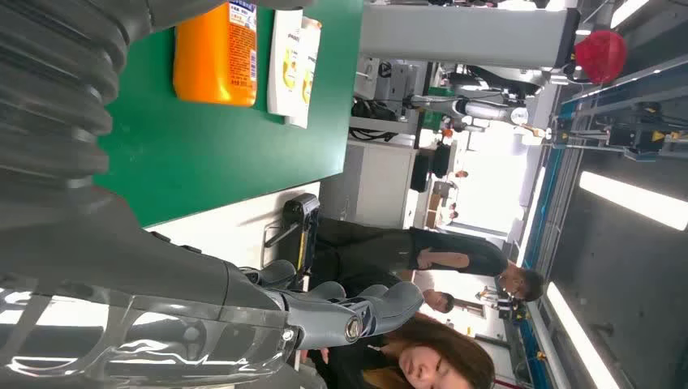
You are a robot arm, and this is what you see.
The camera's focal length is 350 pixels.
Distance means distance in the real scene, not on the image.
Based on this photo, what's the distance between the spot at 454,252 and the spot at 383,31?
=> 136 cm
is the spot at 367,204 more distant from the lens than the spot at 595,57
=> Yes
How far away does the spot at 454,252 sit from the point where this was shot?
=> 219 cm
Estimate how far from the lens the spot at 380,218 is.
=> 256 cm
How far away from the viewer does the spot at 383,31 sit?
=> 160 cm
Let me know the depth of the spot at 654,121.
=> 228 cm
